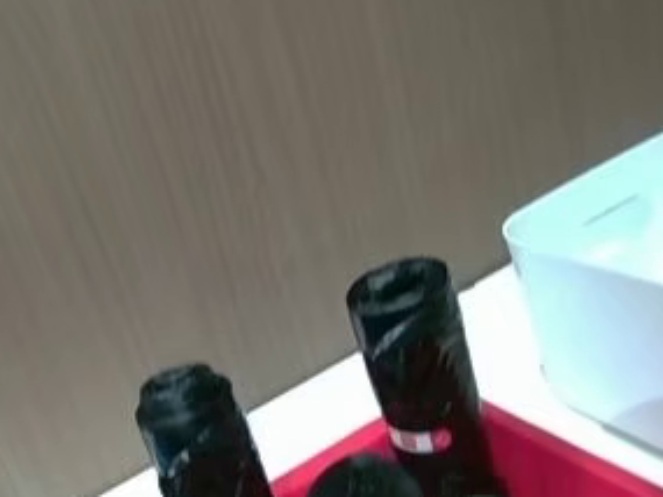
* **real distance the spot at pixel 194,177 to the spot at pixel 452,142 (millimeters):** 210
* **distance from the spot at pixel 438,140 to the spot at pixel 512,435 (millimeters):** 291
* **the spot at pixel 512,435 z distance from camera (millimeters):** 443
